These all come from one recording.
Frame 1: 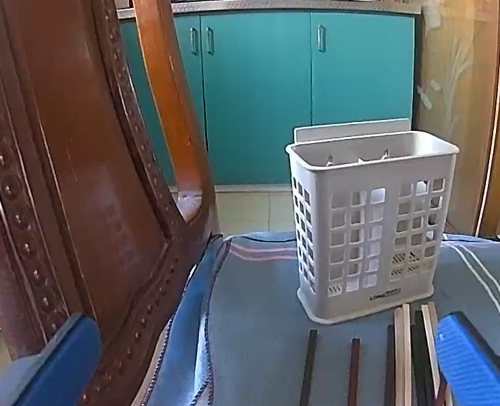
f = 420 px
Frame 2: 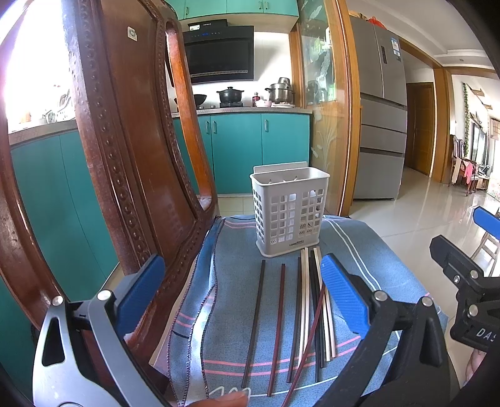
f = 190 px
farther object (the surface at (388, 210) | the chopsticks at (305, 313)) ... the surface at (388, 210)
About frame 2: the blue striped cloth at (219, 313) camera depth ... 10 inches
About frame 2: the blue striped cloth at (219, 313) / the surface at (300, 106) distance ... 76 inches
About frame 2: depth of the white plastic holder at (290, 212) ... 13 inches
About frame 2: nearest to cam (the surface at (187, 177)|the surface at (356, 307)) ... the surface at (356, 307)
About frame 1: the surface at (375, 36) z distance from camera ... 57 inches
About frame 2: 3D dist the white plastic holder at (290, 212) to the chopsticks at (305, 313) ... 7 inches
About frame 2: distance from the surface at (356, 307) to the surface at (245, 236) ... 14 inches
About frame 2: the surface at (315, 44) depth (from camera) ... 43 inches
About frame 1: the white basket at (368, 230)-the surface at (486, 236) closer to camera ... the white basket at (368, 230)
